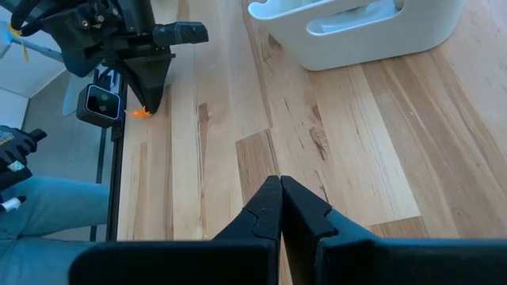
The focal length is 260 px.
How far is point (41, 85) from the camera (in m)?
2.90
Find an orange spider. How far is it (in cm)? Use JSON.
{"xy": [140, 112], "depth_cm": 35.4}
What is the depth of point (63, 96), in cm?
263.5
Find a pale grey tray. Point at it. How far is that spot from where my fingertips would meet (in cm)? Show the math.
Where the fingertips would meet: pixel (283, 187), depth ≈ 10.9 cm
Pale grey tray: pixel (356, 32), depth ≈ 17.7 cm
Ahead = object depth - fingertip depth = 17.7 - 10.9 = 6.8 cm
Right of the fingertips ≈ 5.7 cm
Down from the fingertips ≈ -9.5 cm
Straight-line distance = √(ahead² + right² + down²) = √(6.8² + 5.7² + (-9.5)²) = 13.0 cm
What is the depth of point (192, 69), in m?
0.33
